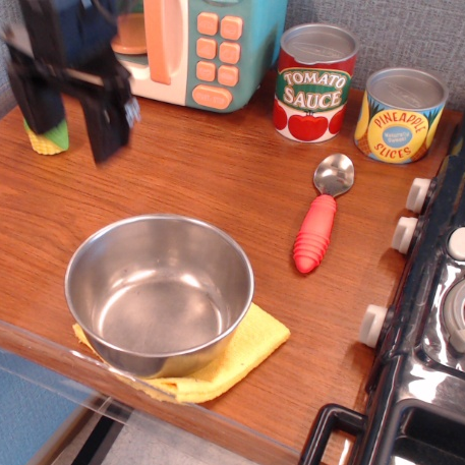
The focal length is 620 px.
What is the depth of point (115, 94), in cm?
35.1
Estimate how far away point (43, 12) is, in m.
0.33
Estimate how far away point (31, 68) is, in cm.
38.4
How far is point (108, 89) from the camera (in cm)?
35.1
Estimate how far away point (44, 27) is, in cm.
33.7
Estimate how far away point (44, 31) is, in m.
0.34
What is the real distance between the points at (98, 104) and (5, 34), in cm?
8.5
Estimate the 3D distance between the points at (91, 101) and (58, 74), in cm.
4.3
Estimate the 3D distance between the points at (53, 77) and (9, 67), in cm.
3.0
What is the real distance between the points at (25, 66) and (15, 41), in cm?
1.7
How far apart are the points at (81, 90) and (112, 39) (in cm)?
3.6
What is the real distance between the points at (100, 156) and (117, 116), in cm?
3.2
